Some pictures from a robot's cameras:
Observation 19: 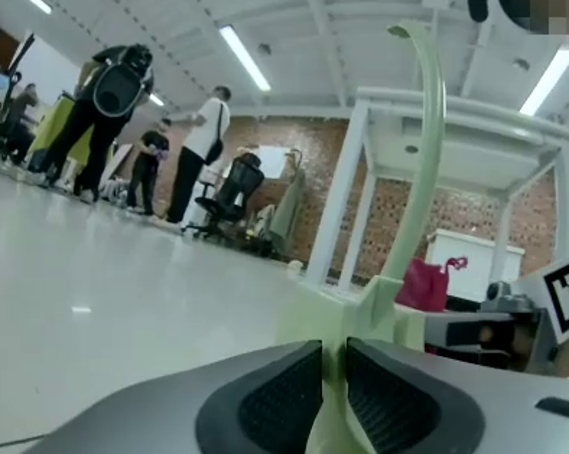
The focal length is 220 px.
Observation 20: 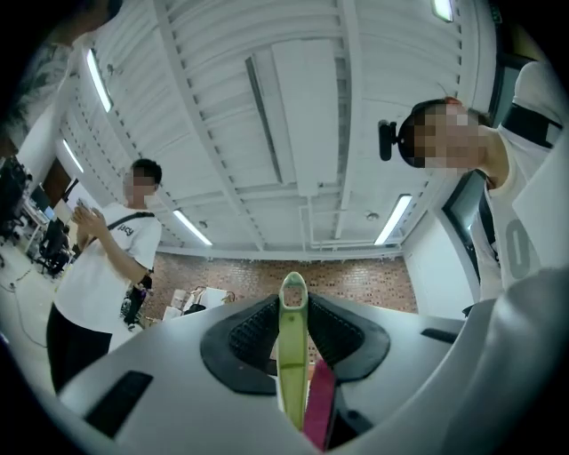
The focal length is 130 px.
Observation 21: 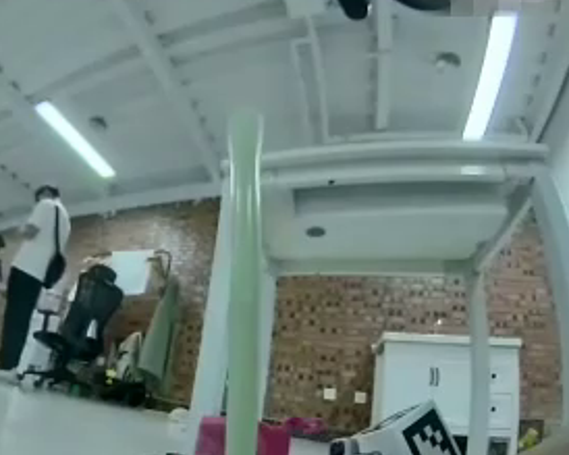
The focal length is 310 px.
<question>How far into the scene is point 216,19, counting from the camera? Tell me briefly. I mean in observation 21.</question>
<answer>About 2.48 m.</answer>
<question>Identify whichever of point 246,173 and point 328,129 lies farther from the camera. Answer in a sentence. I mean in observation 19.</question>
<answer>Point 328,129 is the more distant one.</answer>
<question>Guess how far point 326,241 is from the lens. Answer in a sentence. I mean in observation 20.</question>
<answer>It's 2.69 m away.</answer>
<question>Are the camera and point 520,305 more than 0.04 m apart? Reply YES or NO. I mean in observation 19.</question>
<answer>YES.</answer>
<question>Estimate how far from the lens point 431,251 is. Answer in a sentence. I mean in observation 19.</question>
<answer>The depth is 2.03 m.</answer>
